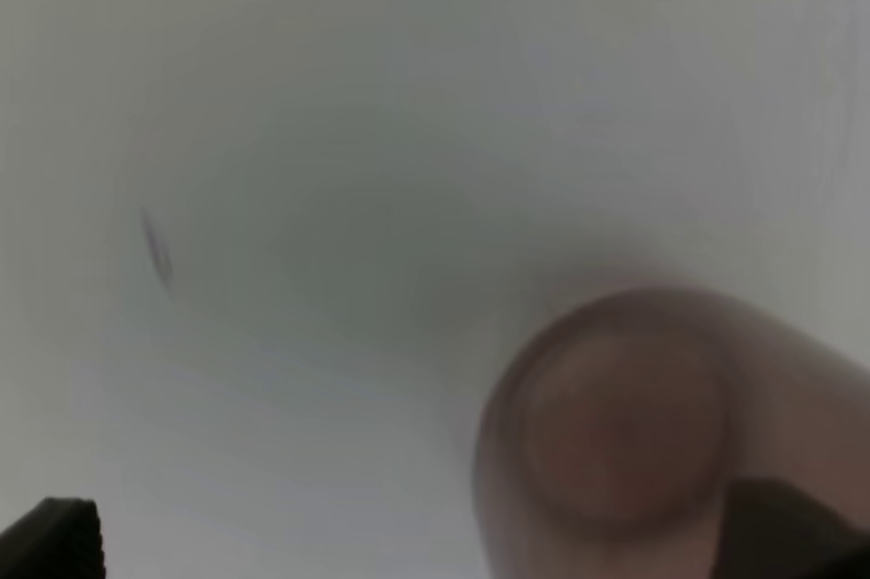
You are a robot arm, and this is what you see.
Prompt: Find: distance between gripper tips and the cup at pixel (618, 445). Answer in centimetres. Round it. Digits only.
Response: 6

